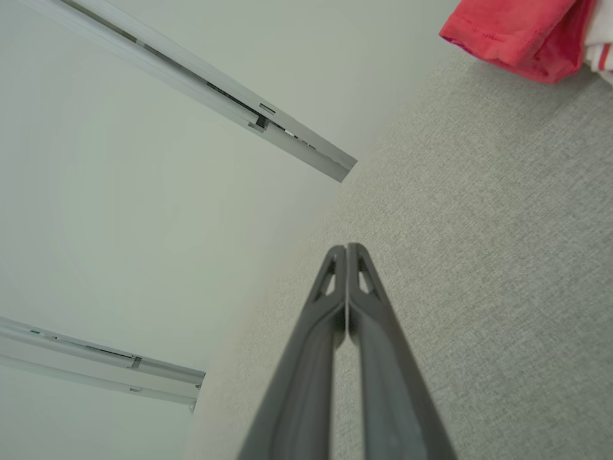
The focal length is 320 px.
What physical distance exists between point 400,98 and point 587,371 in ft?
2.12

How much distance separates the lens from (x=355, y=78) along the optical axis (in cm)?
64.0

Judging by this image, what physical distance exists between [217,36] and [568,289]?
684 millimetres

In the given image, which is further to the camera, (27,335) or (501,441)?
(27,335)

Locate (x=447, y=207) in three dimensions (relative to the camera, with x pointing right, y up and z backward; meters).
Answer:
(0.100, 0.016, -0.215)

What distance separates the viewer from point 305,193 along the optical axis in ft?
2.67

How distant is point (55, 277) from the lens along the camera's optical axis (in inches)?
39.13

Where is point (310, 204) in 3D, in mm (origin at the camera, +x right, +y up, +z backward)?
(11, 68, -831)

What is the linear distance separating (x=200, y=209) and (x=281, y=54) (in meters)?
0.43

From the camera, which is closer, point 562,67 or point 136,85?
point 562,67

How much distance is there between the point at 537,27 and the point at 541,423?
184 mm

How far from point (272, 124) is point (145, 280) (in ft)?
2.08

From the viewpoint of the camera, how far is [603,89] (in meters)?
0.15

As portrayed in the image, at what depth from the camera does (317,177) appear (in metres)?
0.79

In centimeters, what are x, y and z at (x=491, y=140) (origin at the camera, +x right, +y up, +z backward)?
(12.8, 6.2, -20.5)

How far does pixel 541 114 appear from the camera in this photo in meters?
0.18

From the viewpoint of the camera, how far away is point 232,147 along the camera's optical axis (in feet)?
2.45

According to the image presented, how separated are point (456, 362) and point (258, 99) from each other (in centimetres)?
64.1

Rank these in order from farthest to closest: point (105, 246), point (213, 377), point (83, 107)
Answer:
point (105, 246) → point (83, 107) → point (213, 377)

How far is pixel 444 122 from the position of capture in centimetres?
26.6

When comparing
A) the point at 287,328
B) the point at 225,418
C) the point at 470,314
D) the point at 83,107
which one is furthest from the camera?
the point at 83,107

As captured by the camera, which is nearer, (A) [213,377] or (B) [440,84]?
(B) [440,84]

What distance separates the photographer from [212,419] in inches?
19.03
